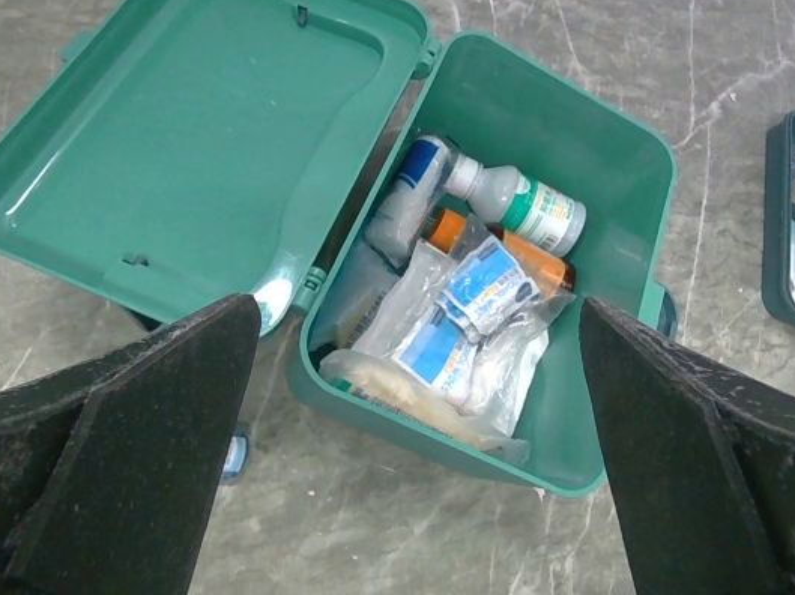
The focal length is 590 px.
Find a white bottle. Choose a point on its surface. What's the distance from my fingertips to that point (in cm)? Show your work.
Where the fingertips would meet: pixel (445, 312), depth ≈ 14.9 cm
White bottle: pixel (507, 197), depth ≈ 39.8 cm
Forward = object depth - fingertip depth = 39.8 - 14.9 = 24.9 cm
Right of the fingertips ≈ 4.4 cm
Down from the fingertips ≈ -4.6 cm
Straight-line distance = sqrt(forward^2 + right^2 + down^2) = sqrt(24.9^2 + 4.4^2 + (-4.6)^2) = 25.7 cm
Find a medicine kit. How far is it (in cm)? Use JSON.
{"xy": [187, 167], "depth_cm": 29.6}
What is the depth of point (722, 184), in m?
0.53
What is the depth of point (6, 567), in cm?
6.9
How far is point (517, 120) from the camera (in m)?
0.38
